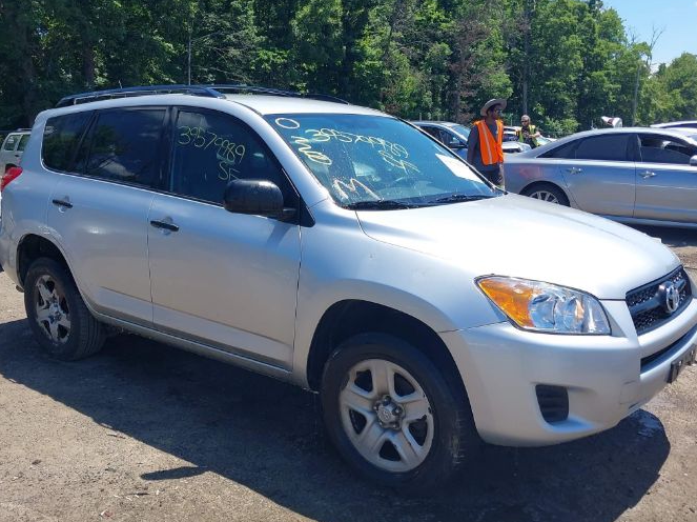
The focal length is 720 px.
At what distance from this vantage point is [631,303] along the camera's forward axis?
328 centimetres

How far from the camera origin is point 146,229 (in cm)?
430

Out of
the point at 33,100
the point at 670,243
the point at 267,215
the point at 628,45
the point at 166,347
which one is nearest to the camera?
the point at 267,215

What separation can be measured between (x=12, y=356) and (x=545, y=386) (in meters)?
4.10

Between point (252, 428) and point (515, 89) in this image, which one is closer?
point (252, 428)

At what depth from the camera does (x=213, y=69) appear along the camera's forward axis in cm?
3695

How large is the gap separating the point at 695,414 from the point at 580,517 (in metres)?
1.52

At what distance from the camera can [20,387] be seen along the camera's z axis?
15.5ft

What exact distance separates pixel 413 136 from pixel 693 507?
267cm

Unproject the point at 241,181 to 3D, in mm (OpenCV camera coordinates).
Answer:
(-537, -397, 3588)

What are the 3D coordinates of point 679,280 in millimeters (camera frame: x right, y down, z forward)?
(1754, 104, 3812)

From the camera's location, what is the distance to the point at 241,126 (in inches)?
161

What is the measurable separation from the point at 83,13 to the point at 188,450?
94.1ft

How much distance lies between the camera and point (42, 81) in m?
30.0

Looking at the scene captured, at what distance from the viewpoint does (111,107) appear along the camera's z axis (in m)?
4.91

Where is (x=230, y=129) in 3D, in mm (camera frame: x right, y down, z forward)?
(-680, -755, 4139)

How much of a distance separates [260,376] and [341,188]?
1.76 m

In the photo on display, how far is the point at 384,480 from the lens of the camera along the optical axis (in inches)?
132

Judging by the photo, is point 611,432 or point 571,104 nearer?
point 611,432

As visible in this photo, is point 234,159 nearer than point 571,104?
Yes

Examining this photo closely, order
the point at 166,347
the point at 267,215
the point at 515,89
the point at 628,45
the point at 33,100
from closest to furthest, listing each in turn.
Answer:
the point at 267,215
the point at 166,347
the point at 33,100
the point at 515,89
the point at 628,45

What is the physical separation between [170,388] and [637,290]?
9.71 ft

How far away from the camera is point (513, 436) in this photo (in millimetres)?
3050
